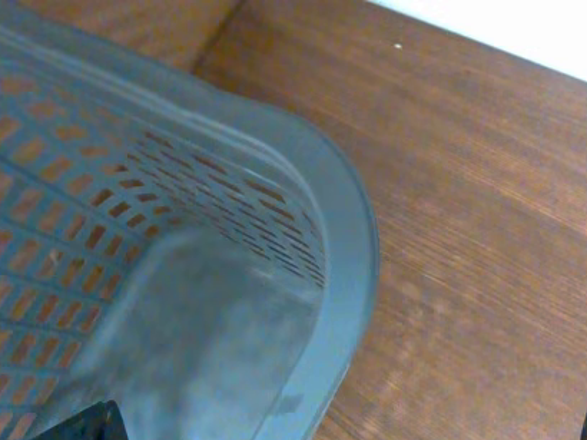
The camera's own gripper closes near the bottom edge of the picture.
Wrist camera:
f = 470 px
Operator: Would a move to the left bring the gripper in line with the grey basket seen at [78, 155]?
Robot: yes
Operator: depth from camera for the grey basket seen at [78, 155]
Use meters. Tell me briefly.
Robot: Depth: 0.331 m.
